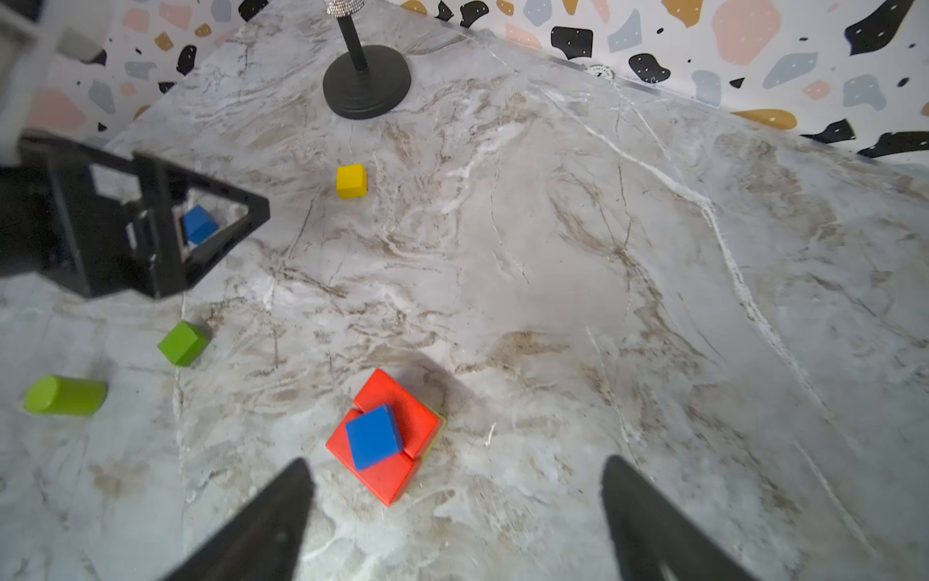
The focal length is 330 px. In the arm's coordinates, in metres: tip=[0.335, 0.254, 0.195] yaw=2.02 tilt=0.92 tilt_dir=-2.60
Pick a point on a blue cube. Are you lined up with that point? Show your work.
Blue cube: at (376, 436)
Spot straight below the gripper: (481, 460)
Gap right in the picture ≈ -0.064 m
Gap up in the picture ≈ 0.014 m
Picture right, in the arm's axes = (cos(yaw), sin(yaw)) = (cos(2.02), sin(2.02)) = (-0.434, 0.901)
Picture up, in the arm's axes = (-sin(yaw), cos(yaw)) = (-0.901, -0.434)
Move = gap right · picture right + gap up · picture up = -0.064 · (-0.434, 0.901) + 0.014 · (-0.901, -0.434) = (0.015, -0.064) m
Goal = tip + move = (0.335, 0.254) + (0.015, -0.064) = (0.350, 0.190) m
Length of the move = √(0.015² + (-0.064)²) = 0.066 m
Lined up (within 0.02 m)? 0.066 ≥ 0.02, so no
